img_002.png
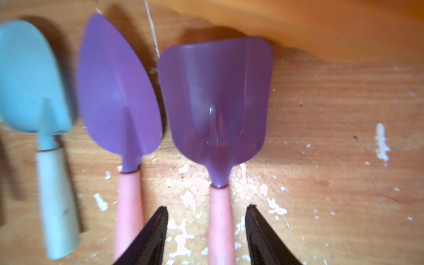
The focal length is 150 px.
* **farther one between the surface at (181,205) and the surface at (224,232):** surface at (181,205)
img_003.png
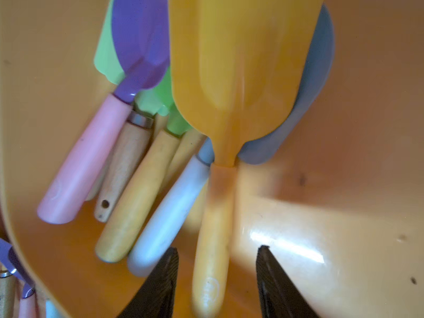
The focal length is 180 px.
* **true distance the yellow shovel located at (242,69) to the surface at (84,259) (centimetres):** 16.8
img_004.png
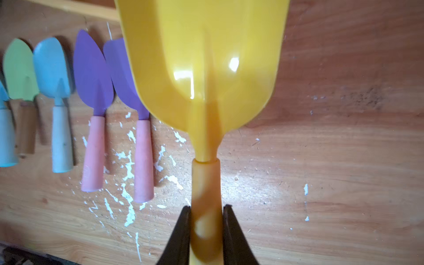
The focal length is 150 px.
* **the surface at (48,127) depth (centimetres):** 27.6
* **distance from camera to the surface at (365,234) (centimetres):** 16.0
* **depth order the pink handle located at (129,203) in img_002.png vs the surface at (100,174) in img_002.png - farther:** surface at (100,174) in img_002.png
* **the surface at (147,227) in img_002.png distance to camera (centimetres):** 7.4
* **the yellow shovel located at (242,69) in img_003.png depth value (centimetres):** 9.2
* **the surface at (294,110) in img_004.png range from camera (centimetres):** 16.6
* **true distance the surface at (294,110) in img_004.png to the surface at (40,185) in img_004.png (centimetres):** 47.8
